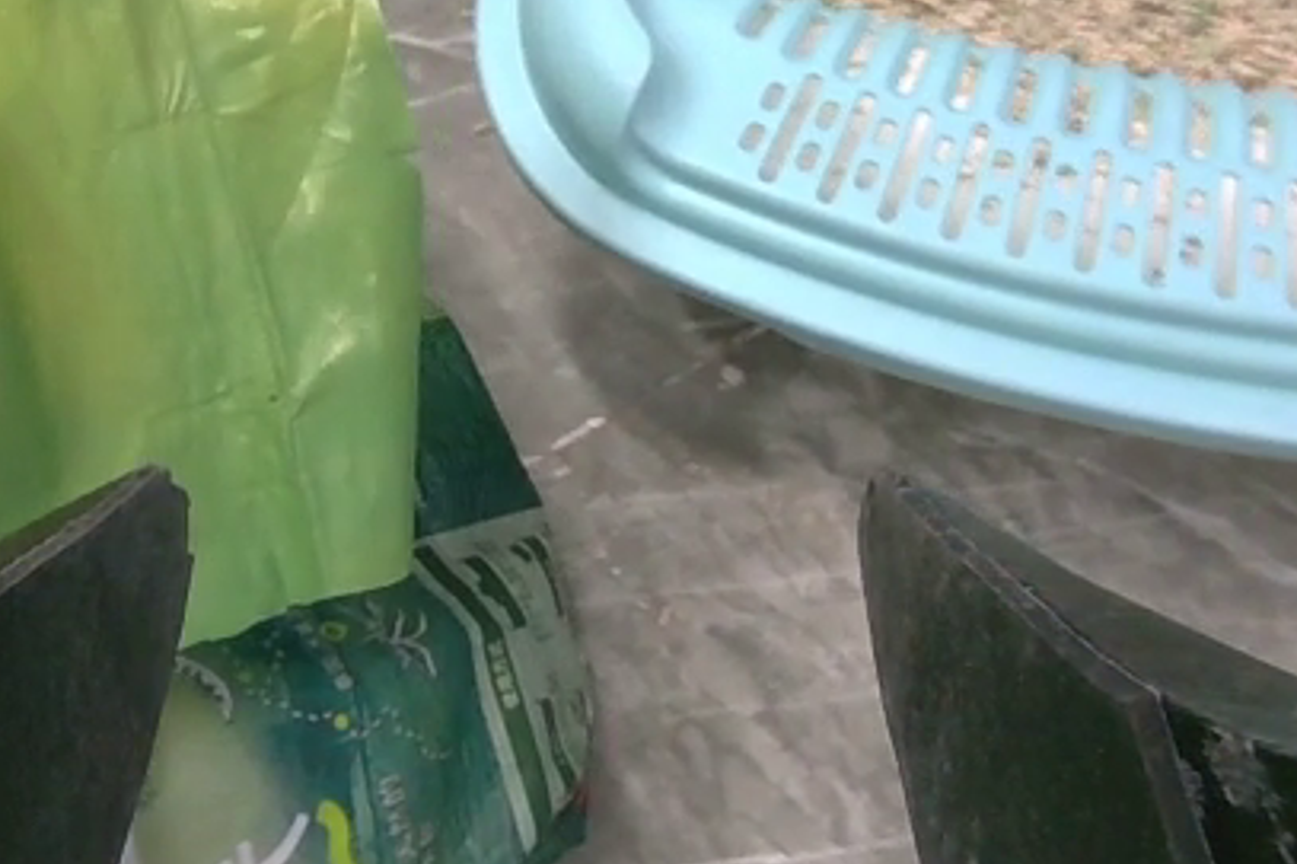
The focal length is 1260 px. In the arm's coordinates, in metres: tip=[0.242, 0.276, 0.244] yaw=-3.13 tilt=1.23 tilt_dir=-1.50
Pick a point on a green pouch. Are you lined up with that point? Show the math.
Green pouch: pixel (141, 243)
Where the gripper would land if lowered vertically: (684, 683)
Error right in the picture ≈ -0.077 m
Error up in the picture ≈ 0.058 m
Picture right, in the arm's axes = (cos(yaw), sin(yaw)) = (cos(-3.13), sin(-3.13)) = (-1.000, -0.012)
Picture up, in the arm's axes = (-sin(yaw), cos(yaw)) = (0.012, -1.000)
Move = error right × picture right + error up × picture up = -0.077 × (-1.000, -0.012) + 0.058 × (0.012, -1.000) = (0.078, -0.057) m
Goal = tip + move = (0.242, 0.276) + (0.078, -0.057) = (0.320, 0.219) m
Length of the move = √(0.078² + (-0.057)²) = 0.097 m
Lined up (within 0.02 m)? 0.097 ≥ 0.02, so no
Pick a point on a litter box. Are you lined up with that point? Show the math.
Litter box: pixel (1183, 259)
Where the gripper would land if lowered vertically: (684, 683)
Error right in the picture ≈ 0.120 m
Error up in the picture ≈ 0.079 m
Picture right, in the arm's axes = (cos(yaw), sin(yaw)) = (cos(-3.13), sin(-3.13)) = (-1.000, -0.012)
Picture up, in the arm's axes = (-sin(yaw), cos(yaw)) = (0.012, -1.000)
Move = error right × picture right + error up × picture up = 0.120 × (-1.000, -0.012) + 0.079 × (0.012, -1.000) = (-0.119, -0.080) m
Goal = tip + move = (0.242, 0.276) + (-0.119, -0.080) = (0.123, 0.196) m
Length of the move = √((-0.119)² + (-0.080)²) = 0.143 m
Lined up (within 0.02 m)? 0.143 ≥ 0.02, so no
